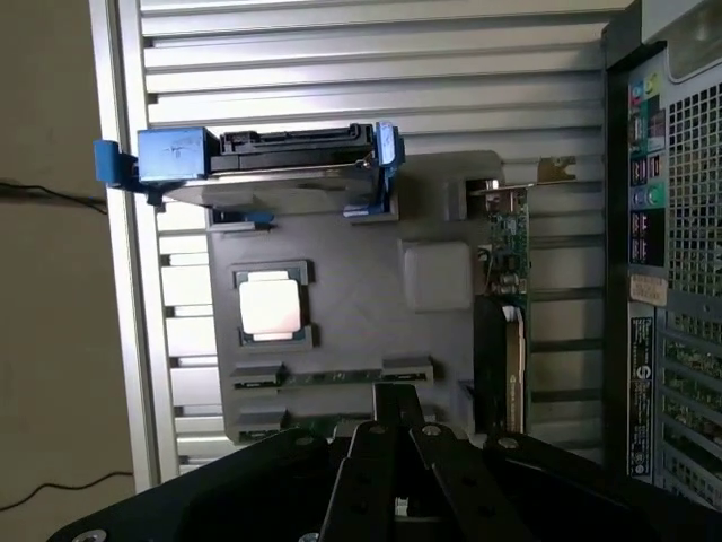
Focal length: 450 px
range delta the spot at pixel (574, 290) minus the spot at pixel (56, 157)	-86.0 cm
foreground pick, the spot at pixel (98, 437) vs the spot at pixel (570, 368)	the spot at pixel (570, 368)
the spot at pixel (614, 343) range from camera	32.4 cm
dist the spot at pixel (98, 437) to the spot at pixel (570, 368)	135.4 cm
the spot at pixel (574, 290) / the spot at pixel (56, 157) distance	135.1 cm
